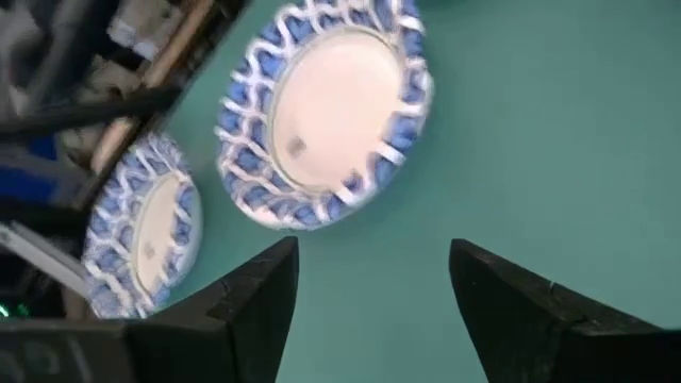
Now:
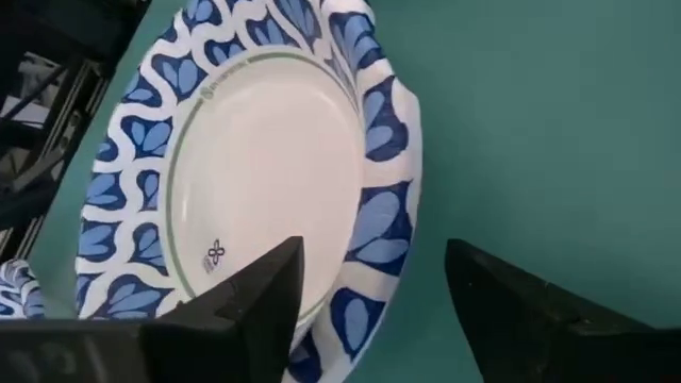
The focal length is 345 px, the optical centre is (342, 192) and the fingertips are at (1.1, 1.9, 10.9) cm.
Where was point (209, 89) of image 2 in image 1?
[316, 44]
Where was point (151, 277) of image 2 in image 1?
[259, 152]
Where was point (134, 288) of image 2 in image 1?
[251, 156]
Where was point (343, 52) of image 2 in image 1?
[403, 45]
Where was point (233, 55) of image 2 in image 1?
[336, 27]
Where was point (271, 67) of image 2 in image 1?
[359, 38]
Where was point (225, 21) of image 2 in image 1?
[338, 6]
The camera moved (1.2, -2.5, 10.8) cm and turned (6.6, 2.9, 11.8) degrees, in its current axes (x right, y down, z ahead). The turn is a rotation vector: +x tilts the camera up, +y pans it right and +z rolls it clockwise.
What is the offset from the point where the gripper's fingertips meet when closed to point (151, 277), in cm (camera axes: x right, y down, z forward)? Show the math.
Same point in image 1: (259, 152)
Lens distortion: small
Corrected for the turn = (259, 152) rotated by (-6.6, -2.9, -11.8) degrees = (238, 211)
Shift in x = 238 − 151 = 87 px
Pixels from centre = 238 − 342 = -104 px
Depth = (focal length × move right − pixels from centre × move ahead) / shift = (345 × 1.2 − (-104) × 10.8) / 87 = (414 − (-1123.2)) / 87 = 1537.2 / 87 = 17.7 cm
Right of the camera ≈ -10.0 cm
Down from the camera ≈ 4.3 cm
Offset = (right, down, depth) − fingertips = (-10.0, 4.3, 17.7) − (1.1, 1.9, 10.9) = (-11.1, 2.4, 6.8) cm
Between the fingers? no
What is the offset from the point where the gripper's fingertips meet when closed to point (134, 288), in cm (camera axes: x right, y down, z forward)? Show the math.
Same point in image 1: (251, 156)
Lens distortion: small
Corrected for the turn = (251, 156) rotated by (-6.6, -2.9, -11.8) degrees = (231, 217)
Shift in x = 231 − 134 = 97 px
Pixels from centre = 231 − 342 = -111 px
Depth = (focal length × move right − pixels from centre × move ahead) / shift = (345 × 1.2 − (-111) × 10.8) / 97 = (414 − (-1198.8)) / 97 = 1612.8 / 97 = 16.6 cm
Right of the camera = (x − centre x) × depth / focal length = (134 − 342) × 16.6 / 345 = -10.0 cm
Down from the camera = (y − centre y) × depth / focal length = (288 − 192) × 16.6 / 345 = 4.6 cm
Offset = (right, down, depth) − fingertips = (-10.0, 4.6, 16.6) − (1.1, 1.9, 10.9) = (-11.1, 2.7, 5.7) cm
Between the fingers? no
